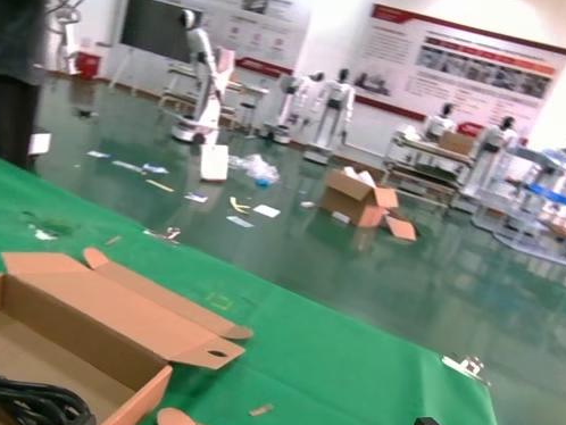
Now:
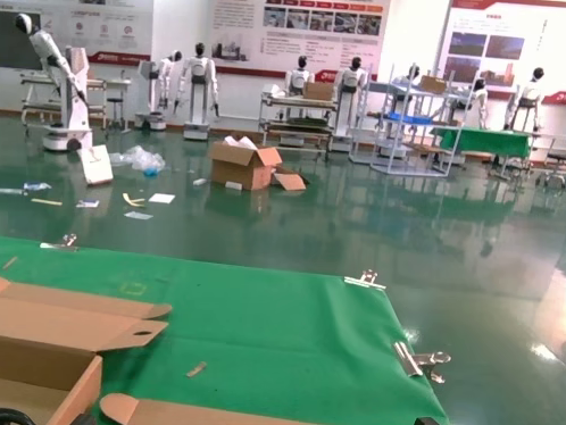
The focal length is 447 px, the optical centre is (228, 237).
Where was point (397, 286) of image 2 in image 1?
[489, 373]
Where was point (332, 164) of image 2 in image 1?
[450, 221]
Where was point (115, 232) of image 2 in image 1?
[213, 231]
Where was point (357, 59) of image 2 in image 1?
[510, 119]
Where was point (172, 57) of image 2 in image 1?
[314, 76]
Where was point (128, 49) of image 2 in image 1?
[274, 60]
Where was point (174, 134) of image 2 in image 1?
[295, 151]
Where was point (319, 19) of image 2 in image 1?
[479, 69]
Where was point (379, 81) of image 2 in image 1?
[528, 147]
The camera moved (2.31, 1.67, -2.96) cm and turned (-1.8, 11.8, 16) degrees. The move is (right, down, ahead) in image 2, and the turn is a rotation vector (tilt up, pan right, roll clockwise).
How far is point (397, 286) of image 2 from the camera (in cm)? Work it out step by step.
Same point in image 1: (489, 373)
Lens distortion: small
With the camera's turn undone = (489, 373) rotated by (1.8, -11.8, -16) degrees = (399, 289)
Shift in y = 289 - 286 = 3 px, too small to triangulate
Depth ~ 263.0 cm
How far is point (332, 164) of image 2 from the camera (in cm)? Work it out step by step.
Same point in image 1: (450, 221)
Lens distortion: small
With the camera's turn undone = (450, 221) rotated by (1.8, -11.8, -16) degrees = (333, 165)
Shift in x = 333 - 332 = 1 px, too small to triangulate
Depth ~ 571.4 cm
